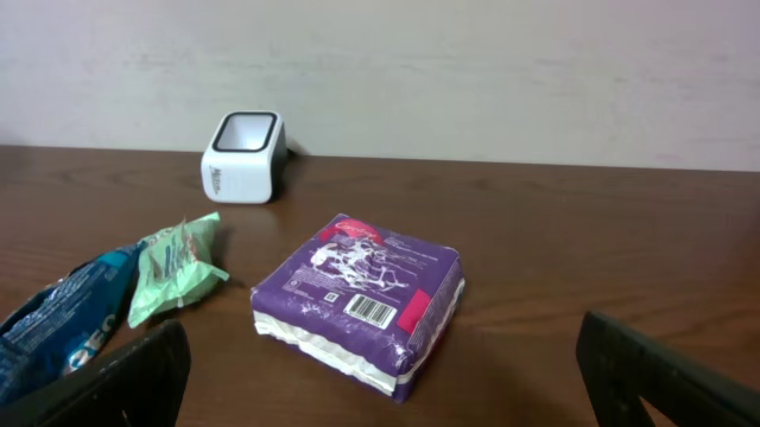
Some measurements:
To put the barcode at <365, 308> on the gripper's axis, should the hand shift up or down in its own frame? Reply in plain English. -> Move down.
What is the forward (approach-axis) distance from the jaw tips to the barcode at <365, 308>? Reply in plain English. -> Something like 0.13 metres.
